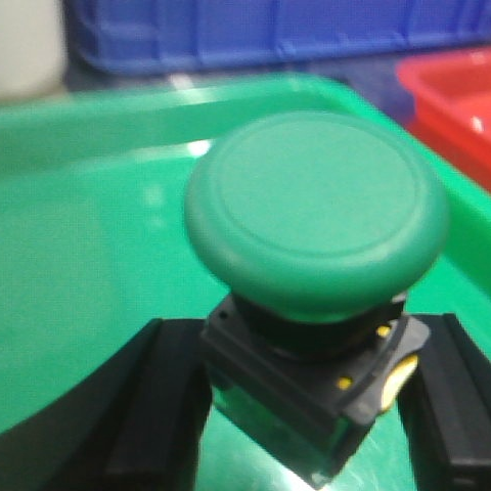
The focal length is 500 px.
**Question:** Horizontal direction for moving the green button to the green tray at (x=91, y=258)? (left/right)
A) right B) left
**Answer:** B

**Question:** Ignoring horizontal offset, is the deep blue crate at (x=123, y=36) down or up from the green tray at (x=91, y=258) in the frame?
A) down B) up
**Answer:** B

**Question:** Where is the deep blue crate at (x=123, y=36) relative to the green button in the image, left or right?
A) right B) left
**Answer:** B

**Question:** Is the green button supposed to come closer to the camera or go farther from the camera to get to the green tray at (x=91, y=258)?
A) farther B) closer
**Answer:** A

**Question:** The deep blue crate at (x=123, y=36) is fixed in place. Closer to the camera or farther from it: which way does the green tray at (x=91, y=258) have to go to reach it?
A) closer B) farther
**Answer:** B

**Question:** Would a 20 mm gap between the fingers be wide enough for the green button?
A) Yes B) No
**Answer:** B

